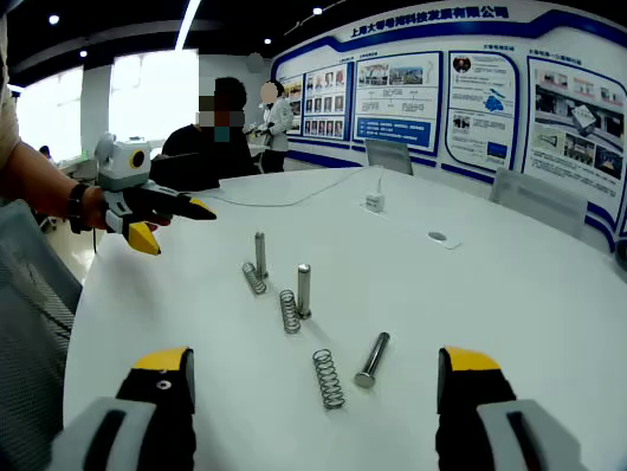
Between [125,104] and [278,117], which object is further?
[125,104]

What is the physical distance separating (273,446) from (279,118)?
267.2 cm

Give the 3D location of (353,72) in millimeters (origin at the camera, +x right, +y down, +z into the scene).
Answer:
(488, -2032, 2616)

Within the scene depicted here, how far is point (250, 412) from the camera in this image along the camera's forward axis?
14.2 cm

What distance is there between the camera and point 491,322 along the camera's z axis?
0.22m

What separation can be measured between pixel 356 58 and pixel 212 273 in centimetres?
319.8

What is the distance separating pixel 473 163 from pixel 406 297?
2.06m

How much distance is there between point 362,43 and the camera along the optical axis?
7.677 ft

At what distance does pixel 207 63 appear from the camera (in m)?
3.59

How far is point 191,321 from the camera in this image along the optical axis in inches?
8.71

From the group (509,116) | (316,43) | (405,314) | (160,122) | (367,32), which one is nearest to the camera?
(405,314)

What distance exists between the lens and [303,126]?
3798 mm

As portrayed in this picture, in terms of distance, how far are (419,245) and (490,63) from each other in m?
2.11

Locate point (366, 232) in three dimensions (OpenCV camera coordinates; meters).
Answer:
(0.096, -0.005, 0.449)

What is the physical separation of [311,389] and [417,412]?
0.274ft

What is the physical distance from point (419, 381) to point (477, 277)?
0.22 m

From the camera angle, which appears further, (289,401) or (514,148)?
(514,148)

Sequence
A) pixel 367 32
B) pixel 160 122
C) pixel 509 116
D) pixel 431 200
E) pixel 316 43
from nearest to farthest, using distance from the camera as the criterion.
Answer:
pixel 431 200 < pixel 509 116 < pixel 367 32 < pixel 316 43 < pixel 160 122

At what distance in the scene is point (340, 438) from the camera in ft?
0.41

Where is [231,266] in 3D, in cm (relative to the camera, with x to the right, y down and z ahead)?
(-11.1, 4.2, 32.2)

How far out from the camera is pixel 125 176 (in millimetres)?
239

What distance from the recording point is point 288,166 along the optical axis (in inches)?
176.87

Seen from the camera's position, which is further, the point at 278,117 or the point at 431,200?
the point at 278,117
